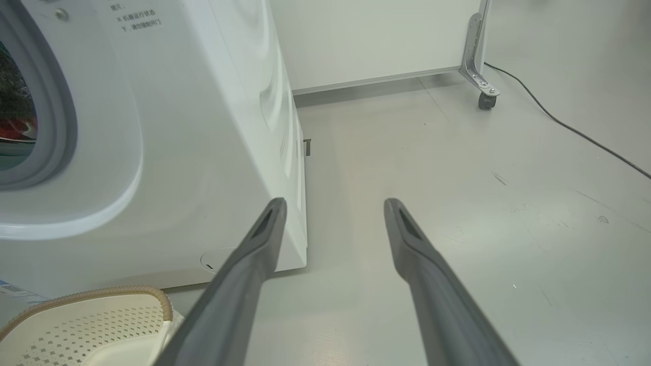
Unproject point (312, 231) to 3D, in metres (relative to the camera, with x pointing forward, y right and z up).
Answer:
(0.503, -0.026, -0.100)

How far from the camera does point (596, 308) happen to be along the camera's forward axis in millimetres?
341

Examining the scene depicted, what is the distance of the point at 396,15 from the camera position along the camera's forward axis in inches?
26.35

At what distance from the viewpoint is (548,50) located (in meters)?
0.92

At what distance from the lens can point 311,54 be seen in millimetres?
727

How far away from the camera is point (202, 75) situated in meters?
0.18

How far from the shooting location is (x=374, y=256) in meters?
0.45

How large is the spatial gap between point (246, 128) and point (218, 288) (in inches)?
7.48

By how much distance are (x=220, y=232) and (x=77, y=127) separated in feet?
0.59

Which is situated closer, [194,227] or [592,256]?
[194,227]

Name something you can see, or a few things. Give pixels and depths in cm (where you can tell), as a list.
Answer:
- grey rubber ring [56, 122]
- black cable [610, 151]
- castor [485, 97]: 70.1 cm

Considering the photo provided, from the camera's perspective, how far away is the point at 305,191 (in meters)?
0.56

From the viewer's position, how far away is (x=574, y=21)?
1097mm

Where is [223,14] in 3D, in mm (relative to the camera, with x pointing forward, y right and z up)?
(211, -87, 144)

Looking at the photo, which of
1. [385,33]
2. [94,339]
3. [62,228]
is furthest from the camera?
[385,33]

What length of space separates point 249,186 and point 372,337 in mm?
282

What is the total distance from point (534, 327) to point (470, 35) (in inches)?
29.52

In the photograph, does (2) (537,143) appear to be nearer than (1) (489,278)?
No
